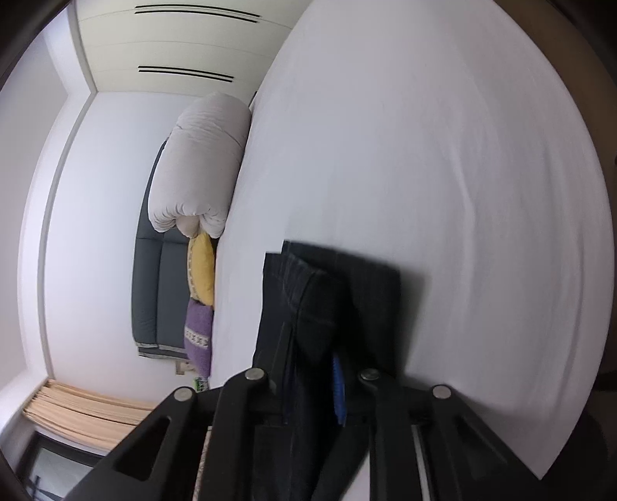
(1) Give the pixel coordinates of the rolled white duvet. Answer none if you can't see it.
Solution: (200,161)
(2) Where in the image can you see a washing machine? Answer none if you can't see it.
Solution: none
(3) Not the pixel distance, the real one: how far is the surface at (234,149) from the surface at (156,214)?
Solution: 462 millimeters
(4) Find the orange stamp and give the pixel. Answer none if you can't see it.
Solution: none
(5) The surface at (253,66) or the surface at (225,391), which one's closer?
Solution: The surface at (225,391)
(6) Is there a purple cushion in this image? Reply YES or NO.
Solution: YES
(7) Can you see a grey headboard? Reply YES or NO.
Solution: YES
